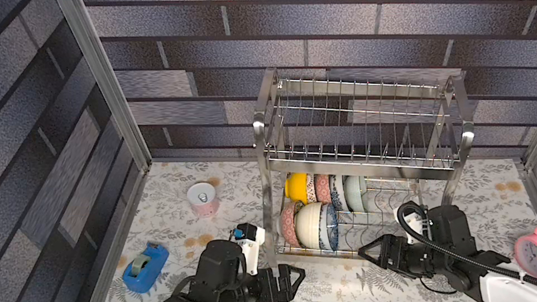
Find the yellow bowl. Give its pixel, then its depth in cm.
(296, 185), 102.4 cm
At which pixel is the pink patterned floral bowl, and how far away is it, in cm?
(288, 214), 94.3 cm
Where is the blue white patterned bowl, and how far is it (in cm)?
(341, 188), 99.9 cm
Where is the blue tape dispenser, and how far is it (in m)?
(148, 267), 0.961 m
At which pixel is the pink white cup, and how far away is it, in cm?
(201, 195), 107.7 cm
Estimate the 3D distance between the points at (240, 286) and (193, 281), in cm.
9.1
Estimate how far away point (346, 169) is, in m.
0.739
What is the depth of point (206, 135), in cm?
120.8
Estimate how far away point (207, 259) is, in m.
0.608
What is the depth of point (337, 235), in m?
1.036
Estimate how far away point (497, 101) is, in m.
1.121
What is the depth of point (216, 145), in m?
1.232
